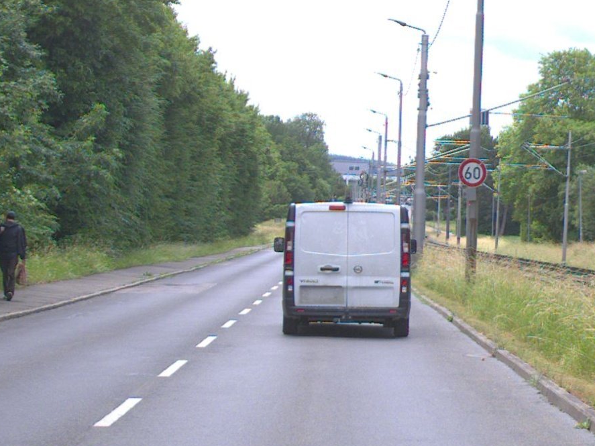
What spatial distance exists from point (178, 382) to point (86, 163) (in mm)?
45685

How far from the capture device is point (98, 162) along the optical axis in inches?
2617

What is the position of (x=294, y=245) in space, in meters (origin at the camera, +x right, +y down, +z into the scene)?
(-0.06, 0.35, 36.03)

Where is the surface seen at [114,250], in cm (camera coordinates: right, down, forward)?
(-532, 79, 6691)

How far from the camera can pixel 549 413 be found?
1885 centimetres

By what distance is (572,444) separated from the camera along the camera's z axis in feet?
53.0

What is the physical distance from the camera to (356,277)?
32197mm

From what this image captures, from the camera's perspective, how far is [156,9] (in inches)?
3082

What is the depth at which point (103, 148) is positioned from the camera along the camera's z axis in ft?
219

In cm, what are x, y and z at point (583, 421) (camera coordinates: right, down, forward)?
(226, 156, 1810)

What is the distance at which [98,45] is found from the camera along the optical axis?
75145mm

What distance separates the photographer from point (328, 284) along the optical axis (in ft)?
106

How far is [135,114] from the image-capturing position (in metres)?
78.2
